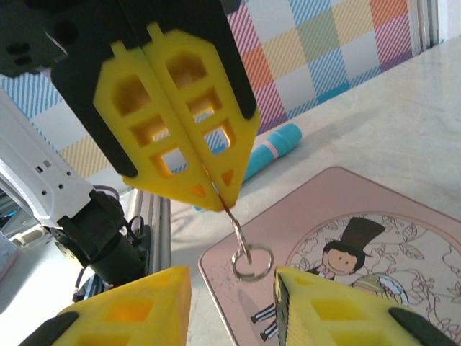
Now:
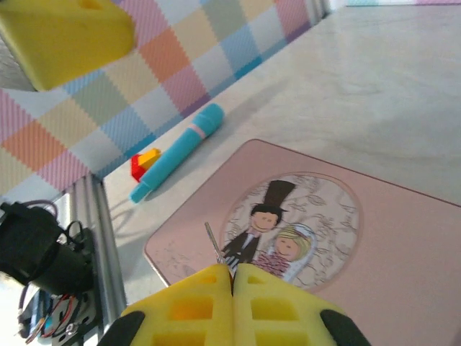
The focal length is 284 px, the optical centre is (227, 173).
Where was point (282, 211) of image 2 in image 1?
[365, 255]
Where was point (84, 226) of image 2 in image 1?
[145, 223]
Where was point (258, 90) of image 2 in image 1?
[342, 116]
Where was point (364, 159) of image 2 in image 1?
out of view
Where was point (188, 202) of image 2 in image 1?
[254, 221]
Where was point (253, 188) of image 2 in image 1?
[331, 221]
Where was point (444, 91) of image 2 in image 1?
out of view
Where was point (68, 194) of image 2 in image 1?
[136, 190]
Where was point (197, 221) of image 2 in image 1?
[260, 244]
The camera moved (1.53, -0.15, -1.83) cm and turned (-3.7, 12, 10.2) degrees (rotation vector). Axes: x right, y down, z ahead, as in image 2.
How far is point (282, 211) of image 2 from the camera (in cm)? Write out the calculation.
Same point in image 1: (365, 255)
Lens distortion: small
With the camera's turn undone = (365, 255) rotated by (3.7, -12, -10.2) degrees = (306, 212)
Disparity in x = 306 − 282 = 24 px
Pixels from centre = 306 − 227 = 79 px
Depth = (focal length × move right − pixels from centre × move ahead) / disparity = (284 × 1.53 − 79 × (-1.83)) / 24 = (434.52 − (-144.57)) / 24 = 579.09 / 24 = 24.1 cm
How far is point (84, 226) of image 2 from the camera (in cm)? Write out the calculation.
Same point in image 1: (145, 223)
Lens distortion: small
With the camera's turn undone = (145, 223) rotated by (3.7, -12, -10.2) degrees = (87, 228)
Disparity in x = 87 − 84 = 3 px, too small to triangulate
Depth by eye ≈ 53.2 cm
